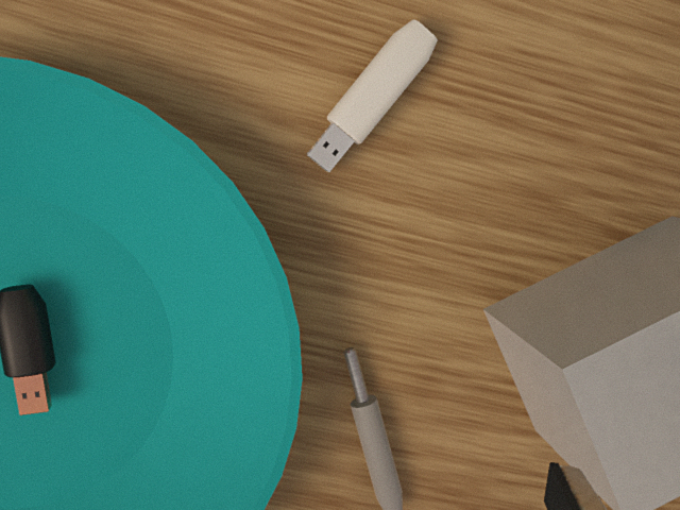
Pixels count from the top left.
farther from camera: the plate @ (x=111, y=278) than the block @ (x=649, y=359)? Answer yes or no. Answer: Yes.
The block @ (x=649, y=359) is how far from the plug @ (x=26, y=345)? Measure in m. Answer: Roughly 0.165 meters.
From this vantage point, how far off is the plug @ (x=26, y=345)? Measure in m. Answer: 0.204 meters from the camera.
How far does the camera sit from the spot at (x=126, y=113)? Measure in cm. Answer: That's 18.9 centimeters.
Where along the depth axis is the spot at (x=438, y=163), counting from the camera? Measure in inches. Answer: Approximately 9.0 inches.
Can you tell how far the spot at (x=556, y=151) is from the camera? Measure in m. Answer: 0.233 meters or so.
